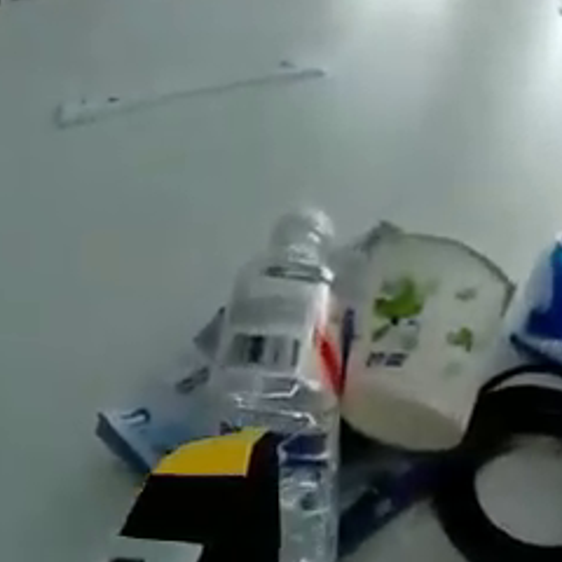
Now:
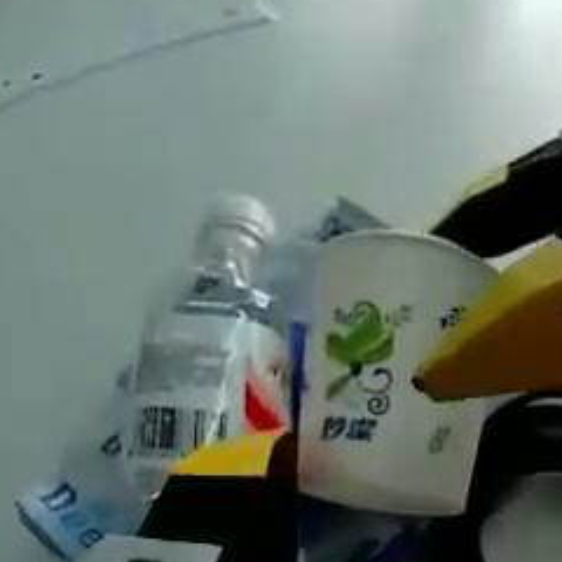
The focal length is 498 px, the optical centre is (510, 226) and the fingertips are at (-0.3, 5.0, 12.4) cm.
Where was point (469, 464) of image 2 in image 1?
[465, 420]
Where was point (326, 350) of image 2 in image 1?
[374, 310]
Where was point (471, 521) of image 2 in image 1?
[469, 465]
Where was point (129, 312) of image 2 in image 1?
[205, 291]
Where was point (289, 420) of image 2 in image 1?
[341, 359]
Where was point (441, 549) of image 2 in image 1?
[443, 486]
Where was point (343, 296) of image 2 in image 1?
[389, 273]
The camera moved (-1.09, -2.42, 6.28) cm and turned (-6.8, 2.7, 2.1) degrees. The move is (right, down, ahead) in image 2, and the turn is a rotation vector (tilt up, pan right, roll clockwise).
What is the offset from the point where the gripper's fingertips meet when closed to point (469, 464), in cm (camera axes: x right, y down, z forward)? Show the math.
Match in image 1: (465, 420)
Lens distortion: too large to triangulate
Depth by eye ≈ 13.8 cm
Right of the camera ≈ -1.2 cm
Down from the camera ≈ 7.2 cm
Offset = (right, down, depth) - fingertips = (-1.2, 7.2, 13.8) - (-0.3, 5.0, 12.4) = (-0.9, 2.2, 1.4) cm
If I closed now, would that point be between the fingertips? no
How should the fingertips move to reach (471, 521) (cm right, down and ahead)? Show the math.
Match in image 1: (469, 465)
Lens distortion: too large to triangulate
Depth by eye ≈ 16.2 cm
Right of the camera ≈ -1.4 cm
Down from the camera ≈ 11.0 cm
Offset = (right, down, depth) - fingertips = (-1.4, 11.0, 16.2) - (-0.3, 5.0, 12.4) = (-1.1, 6.0, 3.8) cm
If I closed now, would that point be between the fingertips? no
